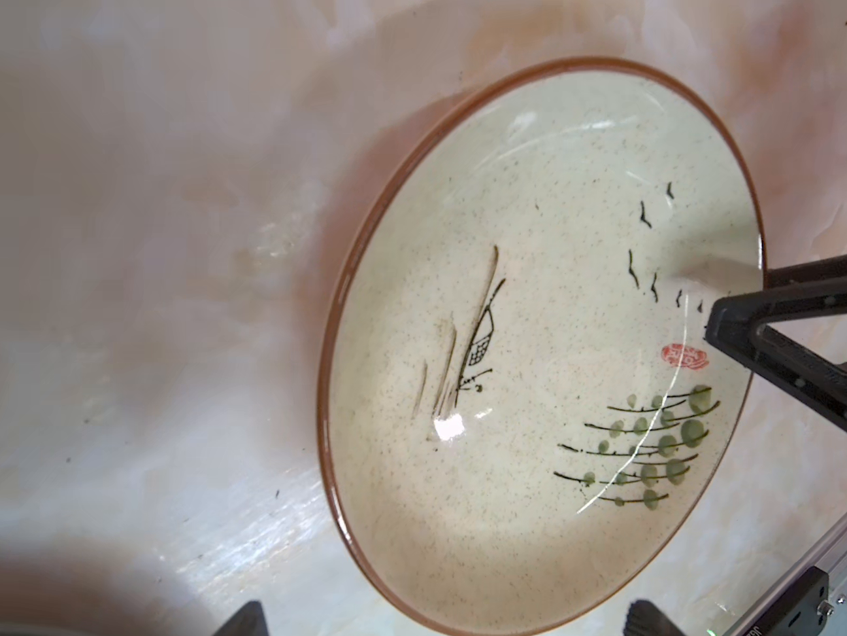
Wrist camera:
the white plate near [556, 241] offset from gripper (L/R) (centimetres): right by 4.0
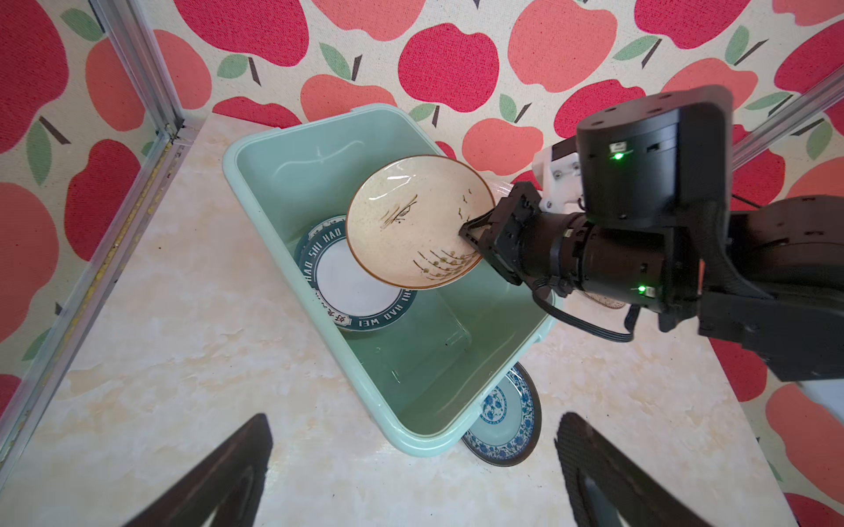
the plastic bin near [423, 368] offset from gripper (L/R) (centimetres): right by 1.6
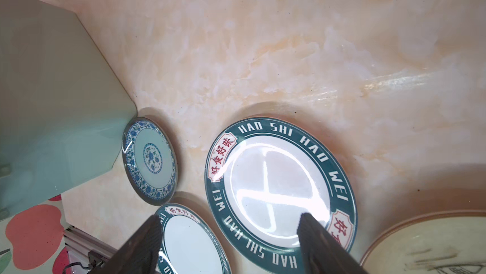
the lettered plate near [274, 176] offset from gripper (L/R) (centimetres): right by 5.8
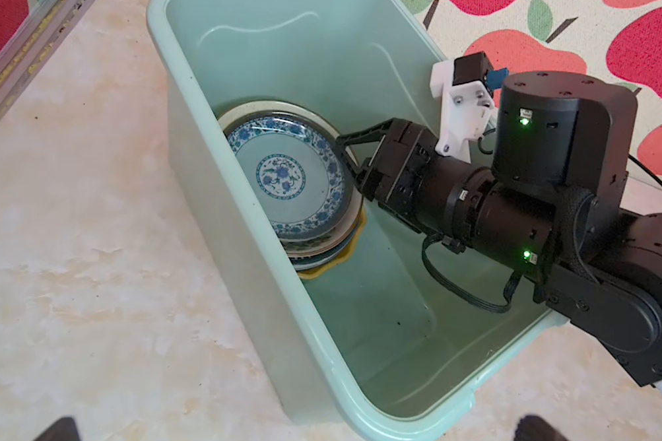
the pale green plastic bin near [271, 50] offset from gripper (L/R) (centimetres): left by 2.3
